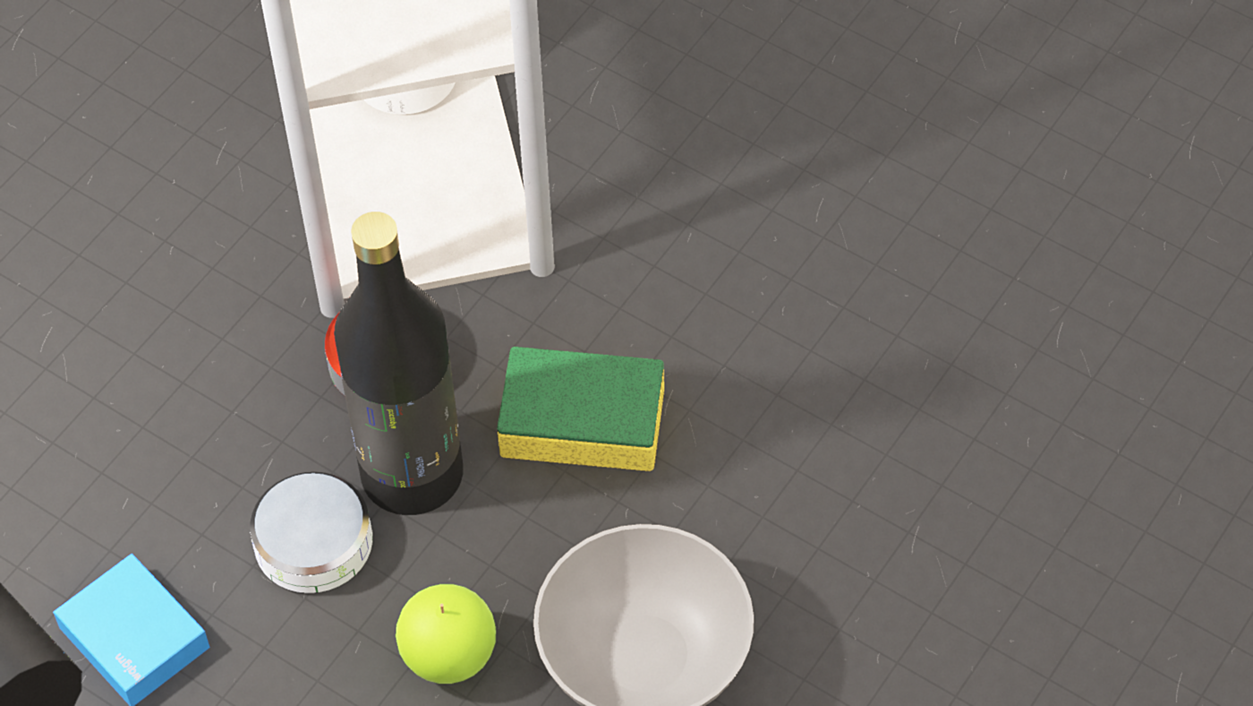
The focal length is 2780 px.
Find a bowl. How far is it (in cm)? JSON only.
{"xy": [643, 619], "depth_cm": 196.8}
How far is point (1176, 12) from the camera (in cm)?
227.3
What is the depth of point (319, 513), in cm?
198.5
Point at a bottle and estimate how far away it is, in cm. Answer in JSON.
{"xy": [396, 379], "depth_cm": 187.2}
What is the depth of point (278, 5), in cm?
181.8
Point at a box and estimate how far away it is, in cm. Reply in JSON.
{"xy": [132, 630], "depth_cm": 194.5}
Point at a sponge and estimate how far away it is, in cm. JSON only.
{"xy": [581, 408], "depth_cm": 202.5}
